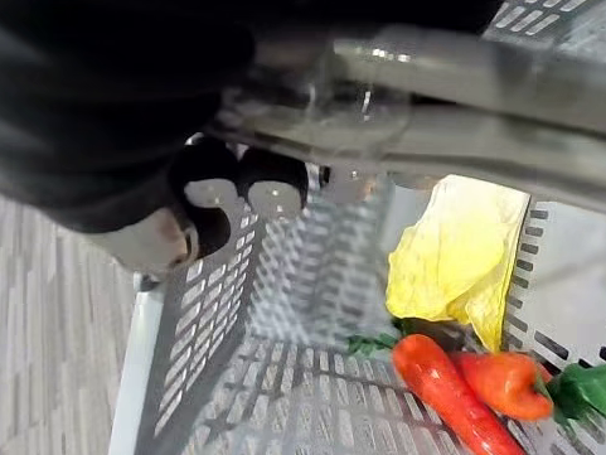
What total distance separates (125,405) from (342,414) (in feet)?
0.495

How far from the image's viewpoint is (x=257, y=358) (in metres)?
0.314

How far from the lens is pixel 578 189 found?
0.074 meters

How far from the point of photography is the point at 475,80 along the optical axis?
0.062m

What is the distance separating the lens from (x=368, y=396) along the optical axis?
30.3 cm

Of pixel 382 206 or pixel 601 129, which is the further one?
pixel 382 206

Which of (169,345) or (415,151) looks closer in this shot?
(415,151)

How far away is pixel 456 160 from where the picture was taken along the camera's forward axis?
0.076m

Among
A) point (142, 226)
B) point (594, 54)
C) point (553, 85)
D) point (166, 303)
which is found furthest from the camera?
point (594, 54)

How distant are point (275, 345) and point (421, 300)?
0.427 ft

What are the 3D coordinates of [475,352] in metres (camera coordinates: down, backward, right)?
(0.099, -0.317, 0.138)

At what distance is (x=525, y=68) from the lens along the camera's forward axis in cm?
6.0

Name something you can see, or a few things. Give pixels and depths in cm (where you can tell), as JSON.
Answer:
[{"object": "yellow vegetable", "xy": [459, 252]}, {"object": "basket", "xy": [257, 417], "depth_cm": 24.8}]

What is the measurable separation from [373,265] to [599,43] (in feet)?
0.720

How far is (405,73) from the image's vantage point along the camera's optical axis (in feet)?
0.211

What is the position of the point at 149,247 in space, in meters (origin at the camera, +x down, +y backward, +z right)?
(0.005, -0.090, -0.036)

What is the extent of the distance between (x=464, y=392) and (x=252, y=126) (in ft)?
0.866

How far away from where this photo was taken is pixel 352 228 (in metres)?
0.338
